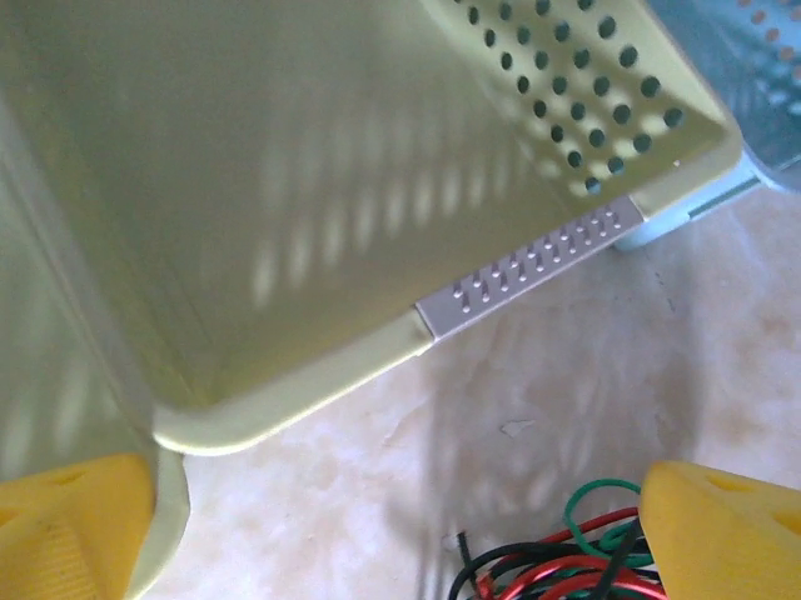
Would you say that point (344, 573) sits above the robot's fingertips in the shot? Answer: No.
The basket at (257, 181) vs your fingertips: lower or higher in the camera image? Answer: The basket at (257, 181) is higher in the camera image.
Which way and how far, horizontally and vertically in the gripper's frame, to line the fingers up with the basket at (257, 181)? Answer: In the tool frame, pointing the fingers straight at the basket at (257, 181) calls for a shift of 5.8 cm to the left and 2.8 cm up.
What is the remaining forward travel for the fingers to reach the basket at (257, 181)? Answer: About 13.8 cm, forward only.
